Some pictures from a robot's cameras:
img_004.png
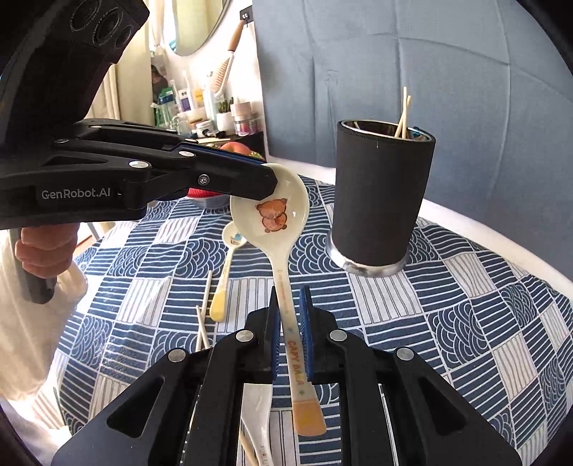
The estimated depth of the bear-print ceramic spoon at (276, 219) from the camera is 117 millimetres.
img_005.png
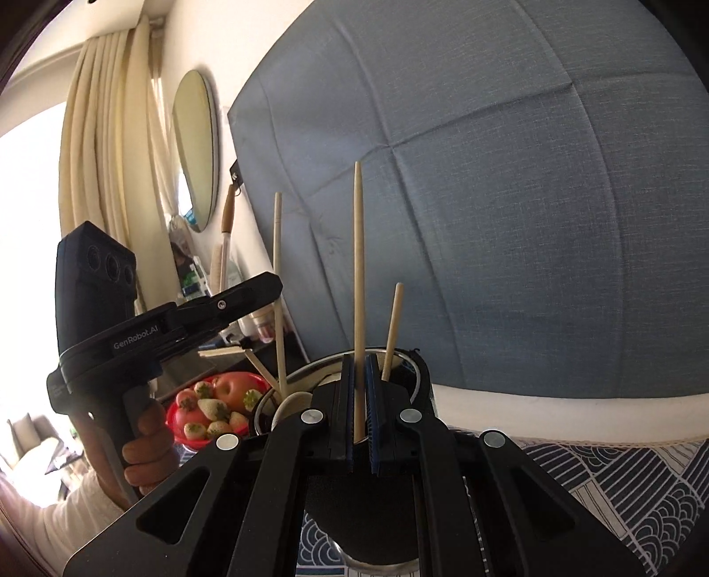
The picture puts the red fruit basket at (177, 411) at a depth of 318 millimetres.
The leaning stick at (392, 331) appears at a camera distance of 172 millimetres.
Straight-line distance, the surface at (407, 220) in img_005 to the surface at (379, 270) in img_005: 83 millimetres.
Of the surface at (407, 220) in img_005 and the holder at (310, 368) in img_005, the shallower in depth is the holder at (310, 368) in img_005.
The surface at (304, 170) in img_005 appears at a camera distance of 377 millimetres.
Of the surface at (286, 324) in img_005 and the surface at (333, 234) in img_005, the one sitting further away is the surface at (286, 324) in img_005.
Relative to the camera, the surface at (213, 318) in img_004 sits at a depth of 211 millimetres.
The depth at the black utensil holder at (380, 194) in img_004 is 191 millimetres.
